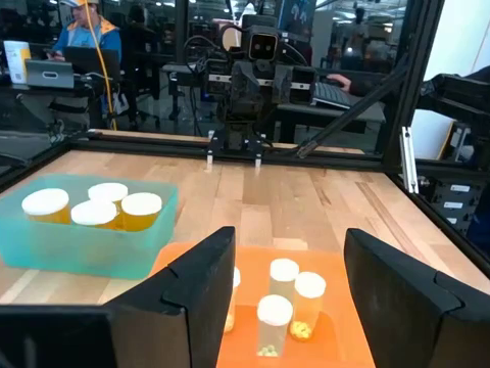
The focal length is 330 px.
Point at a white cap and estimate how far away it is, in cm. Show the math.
Position in the image: (46, 200)
Edge pixels: (22, 201), (67, 201)
Apparent span = 67 - 22 = 45 px
Real span ≈ 4.8 cm
Depth = focal length * real span / apparent span = 330 * 4.8 / 45 = 35.2 cm
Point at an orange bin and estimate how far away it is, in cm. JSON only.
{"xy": [336, 348], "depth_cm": 31.2}
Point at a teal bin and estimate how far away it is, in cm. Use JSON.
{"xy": [55, 246], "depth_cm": 35.3}
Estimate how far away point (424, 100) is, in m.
0.827
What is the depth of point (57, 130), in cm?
272.2
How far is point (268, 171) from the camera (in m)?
0.730
